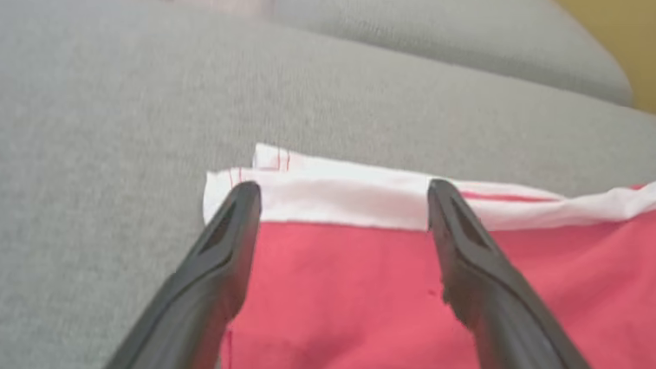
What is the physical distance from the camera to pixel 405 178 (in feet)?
0.77

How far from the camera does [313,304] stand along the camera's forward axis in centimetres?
16.5

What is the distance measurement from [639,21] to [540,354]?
89.3 cm

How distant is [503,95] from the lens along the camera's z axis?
371 mm

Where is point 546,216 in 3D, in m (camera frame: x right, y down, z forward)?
(0.118, 0.018, 0.225)

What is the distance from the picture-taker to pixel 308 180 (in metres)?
0.20

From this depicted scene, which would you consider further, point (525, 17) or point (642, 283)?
point (525, 17)

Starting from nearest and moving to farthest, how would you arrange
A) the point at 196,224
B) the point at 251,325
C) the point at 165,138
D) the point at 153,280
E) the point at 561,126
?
the point at 251,325
the point at 153,280
the point at 196,224
the point at 165,138
the point at 561,126

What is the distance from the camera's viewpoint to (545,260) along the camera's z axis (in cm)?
21.5

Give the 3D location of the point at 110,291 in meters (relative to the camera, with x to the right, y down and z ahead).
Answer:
(-0.081, 0.040, 0.161)

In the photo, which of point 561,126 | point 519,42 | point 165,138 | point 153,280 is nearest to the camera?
point 153,280

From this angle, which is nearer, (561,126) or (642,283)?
(642,283)

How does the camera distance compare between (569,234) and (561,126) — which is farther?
(561,126)

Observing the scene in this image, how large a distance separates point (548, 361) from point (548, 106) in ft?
1.25

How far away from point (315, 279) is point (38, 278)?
10.3 cm

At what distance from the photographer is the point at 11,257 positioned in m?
0.16

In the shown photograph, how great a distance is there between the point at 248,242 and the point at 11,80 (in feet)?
0.70

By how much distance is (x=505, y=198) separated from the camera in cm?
23.1

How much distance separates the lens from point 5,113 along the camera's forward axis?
206 mm

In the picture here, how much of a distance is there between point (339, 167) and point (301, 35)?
0.18 m

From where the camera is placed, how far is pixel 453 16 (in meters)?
0.58

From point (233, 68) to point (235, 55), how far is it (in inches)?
0.84

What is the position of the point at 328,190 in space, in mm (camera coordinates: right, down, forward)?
(0, 3, 204)
